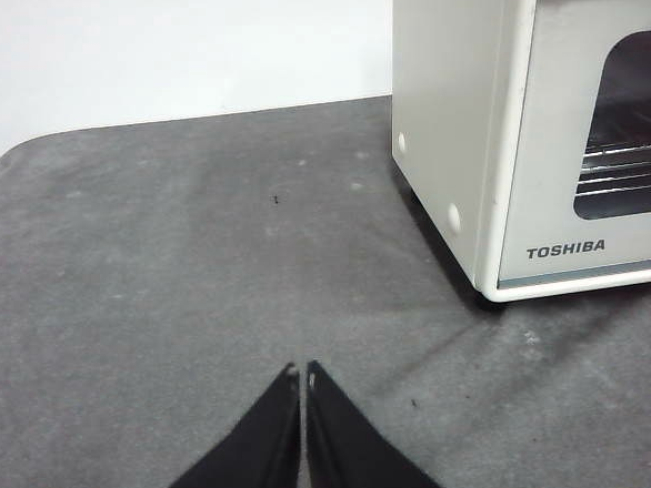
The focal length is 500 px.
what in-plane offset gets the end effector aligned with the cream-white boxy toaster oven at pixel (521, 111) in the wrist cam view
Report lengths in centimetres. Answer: right by 9.4 centimeters, then up by 5.4 centimeters
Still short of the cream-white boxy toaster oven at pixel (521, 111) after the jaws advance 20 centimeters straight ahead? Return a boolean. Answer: false
